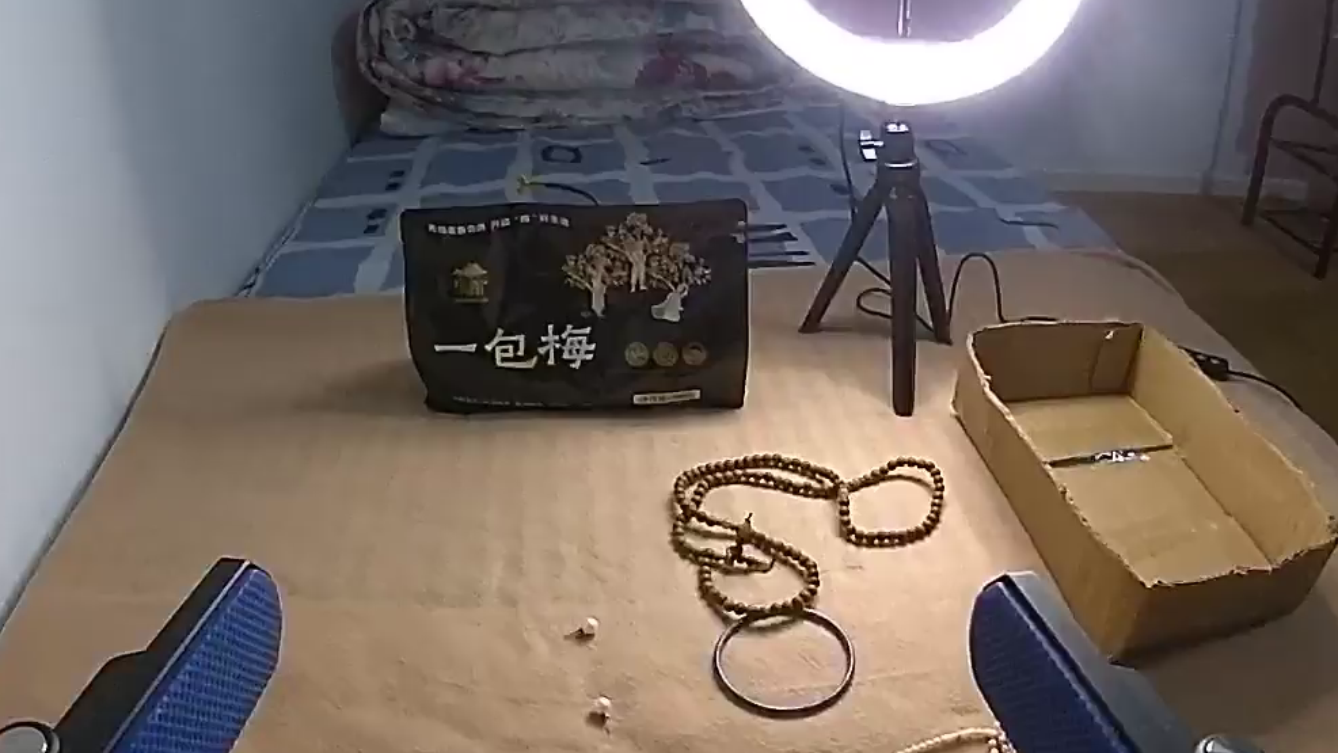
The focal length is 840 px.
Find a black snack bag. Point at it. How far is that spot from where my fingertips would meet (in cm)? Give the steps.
Where the fingertips would meet: at (615, 553), depth: about 13.1 cm
Black snack bag: at (527, 303), depth: about 56.9 cm
Forward = object depth - fingertip depth = 56.9 - 13.1 = 43.8 cm
Right of the fingertips: about -6.1 cm
Down from the fingertips: about -5.7 cm
Straight-line distance = sqrt(forward^2 + right^2 + down^2) = sqrt(43.8^2 + (-6.1)^2 + (-5.7)^2) = 44.6 cm
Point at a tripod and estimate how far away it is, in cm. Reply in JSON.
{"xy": [896, 191], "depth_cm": 57.0}
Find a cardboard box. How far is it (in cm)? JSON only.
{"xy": [1167, 523], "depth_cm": 44.1}
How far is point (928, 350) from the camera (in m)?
0.65
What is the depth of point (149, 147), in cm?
64.8
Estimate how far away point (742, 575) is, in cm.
44.6
